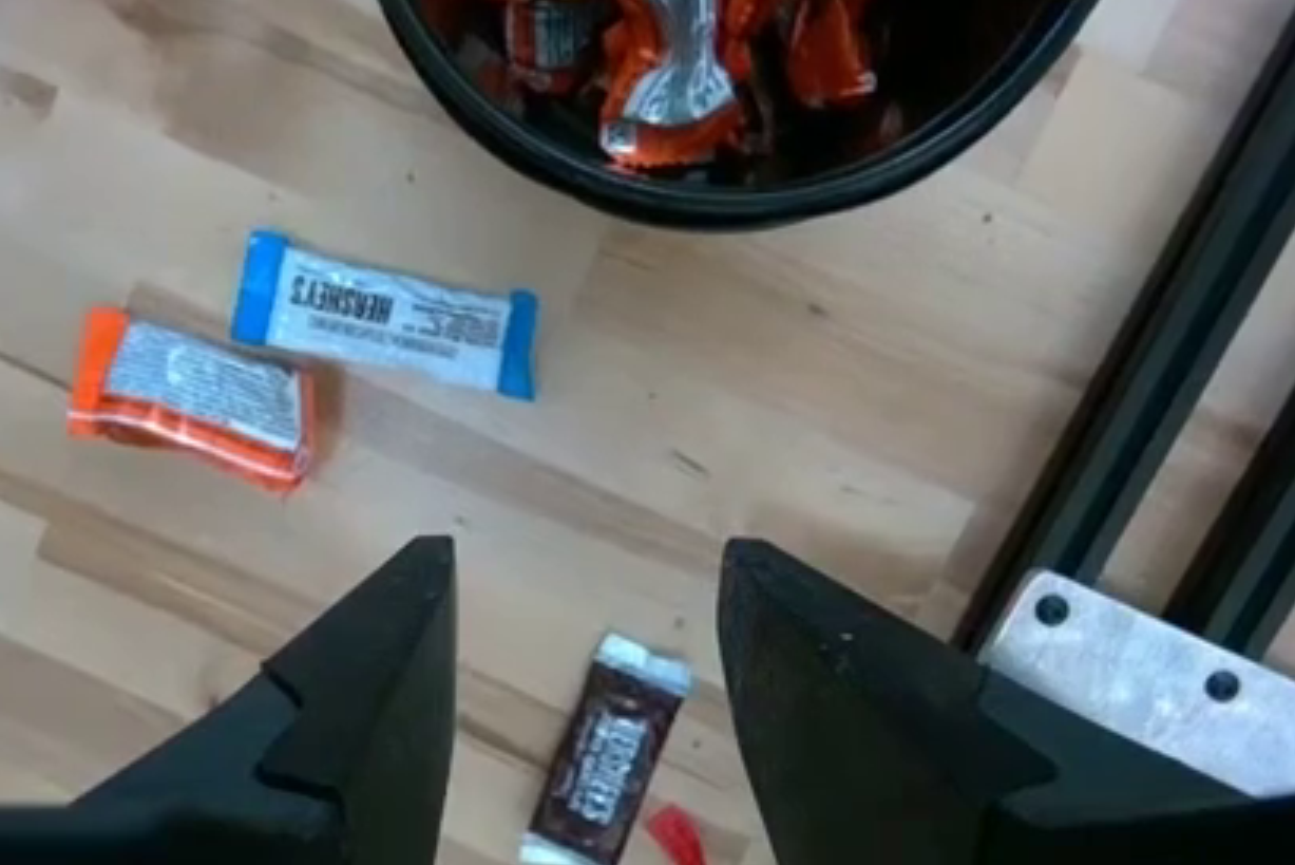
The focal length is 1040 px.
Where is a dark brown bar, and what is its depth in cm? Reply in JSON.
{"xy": [603, 762], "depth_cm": 32.8}
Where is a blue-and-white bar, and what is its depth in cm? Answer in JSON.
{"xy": [384, 318], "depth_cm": 30.5}
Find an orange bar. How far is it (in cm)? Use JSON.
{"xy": [191, 400], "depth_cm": 31.2}
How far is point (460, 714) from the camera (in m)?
0.338
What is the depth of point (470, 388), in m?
0.321
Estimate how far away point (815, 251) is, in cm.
30.8
